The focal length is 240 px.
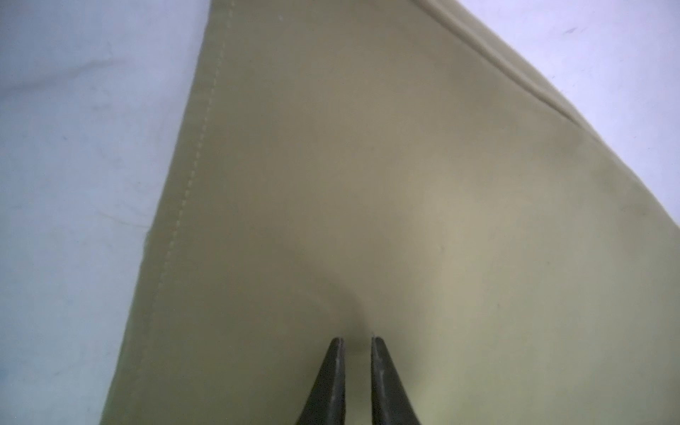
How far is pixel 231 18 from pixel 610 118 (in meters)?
0.22

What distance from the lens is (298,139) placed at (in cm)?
8.7

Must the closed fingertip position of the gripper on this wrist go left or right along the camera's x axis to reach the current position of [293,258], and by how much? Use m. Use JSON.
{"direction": "left", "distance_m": 0.021}

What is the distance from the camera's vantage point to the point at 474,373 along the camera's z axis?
0.12 metres

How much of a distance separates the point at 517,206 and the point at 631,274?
114 millimetres

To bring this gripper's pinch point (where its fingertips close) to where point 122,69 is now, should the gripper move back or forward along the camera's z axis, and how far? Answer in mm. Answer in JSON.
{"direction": "back", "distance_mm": 17}

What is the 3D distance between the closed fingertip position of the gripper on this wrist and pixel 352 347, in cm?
0.5

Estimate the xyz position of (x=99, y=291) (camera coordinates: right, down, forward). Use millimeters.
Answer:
(-85, 24, 80)

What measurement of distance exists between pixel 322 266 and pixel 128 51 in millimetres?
92

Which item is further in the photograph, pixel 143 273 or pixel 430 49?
pixel 430 49

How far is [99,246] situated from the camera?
0.259 feet

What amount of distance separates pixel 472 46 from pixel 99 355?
184 millimetres

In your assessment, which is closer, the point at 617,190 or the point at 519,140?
the point at 519,140

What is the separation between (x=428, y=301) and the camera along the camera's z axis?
0.350ft

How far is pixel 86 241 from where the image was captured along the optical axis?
0.08 meters

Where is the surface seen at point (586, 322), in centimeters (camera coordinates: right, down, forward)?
(13.7, 6.0, 14.0)

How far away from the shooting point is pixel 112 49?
7.5 cm

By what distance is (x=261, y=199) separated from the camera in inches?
3.33

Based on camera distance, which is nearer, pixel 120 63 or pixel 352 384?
pixel 120 63

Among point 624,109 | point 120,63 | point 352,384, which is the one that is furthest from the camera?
point 624,109

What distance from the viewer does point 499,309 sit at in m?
0.12

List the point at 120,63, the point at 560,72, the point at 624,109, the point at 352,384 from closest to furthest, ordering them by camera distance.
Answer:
the point at 120,63
the point at 352,384
the point at 560,72
the point at 624,109

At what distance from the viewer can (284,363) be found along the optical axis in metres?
0.09

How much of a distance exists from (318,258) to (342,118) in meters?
0.05

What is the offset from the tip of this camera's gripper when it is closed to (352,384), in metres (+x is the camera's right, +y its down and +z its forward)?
(0.001, 0.015, 0.005)

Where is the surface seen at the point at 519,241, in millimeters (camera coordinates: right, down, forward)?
(82, 12, 119)

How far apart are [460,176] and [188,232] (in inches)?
4.26
